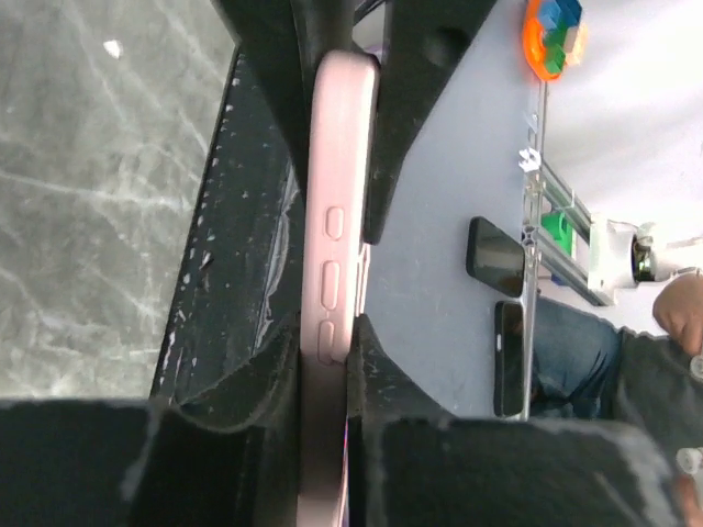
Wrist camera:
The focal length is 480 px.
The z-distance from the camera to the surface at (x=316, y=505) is 0.11 meters.
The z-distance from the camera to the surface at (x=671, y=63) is 1.07 meters.
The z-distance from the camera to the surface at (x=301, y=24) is 0.09 meters.
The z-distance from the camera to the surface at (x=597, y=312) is 1.08 meters.
